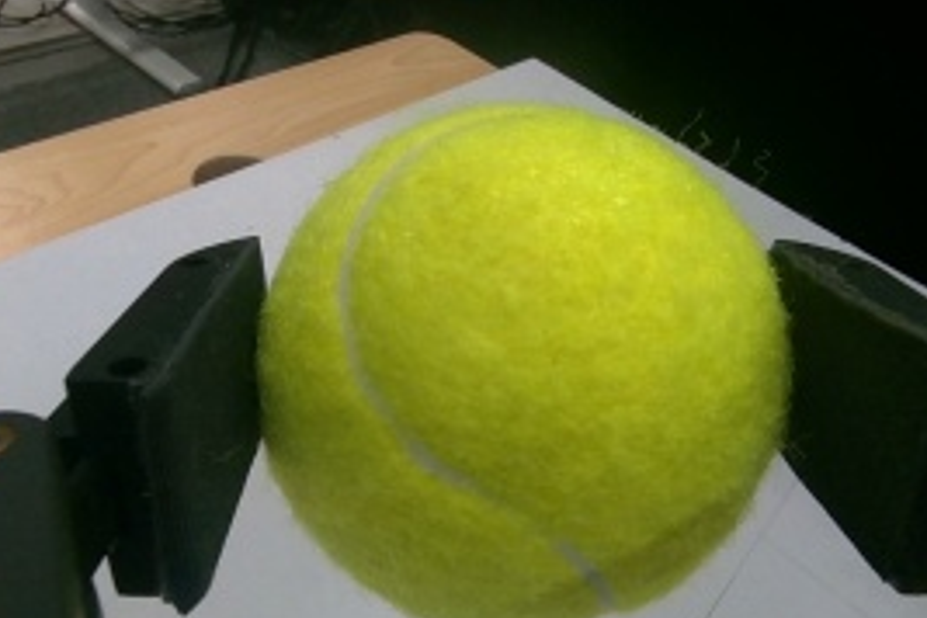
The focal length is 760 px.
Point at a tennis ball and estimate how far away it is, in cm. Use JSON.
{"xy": [522, 324], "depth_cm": 8.5}
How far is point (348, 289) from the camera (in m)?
0.092
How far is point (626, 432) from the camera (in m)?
0.085
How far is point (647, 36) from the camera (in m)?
1.190
